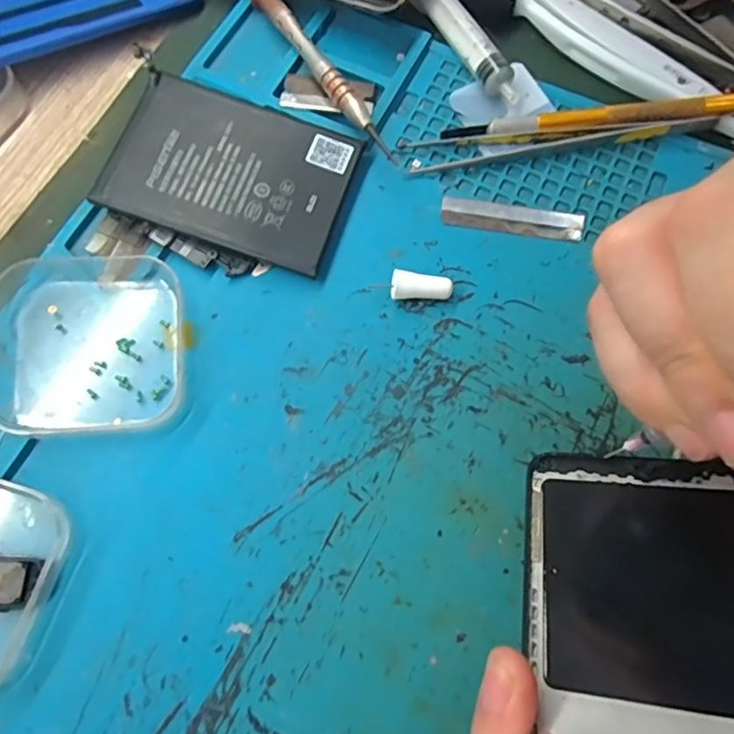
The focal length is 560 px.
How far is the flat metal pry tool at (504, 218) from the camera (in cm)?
22.9
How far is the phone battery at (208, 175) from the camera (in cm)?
22.2
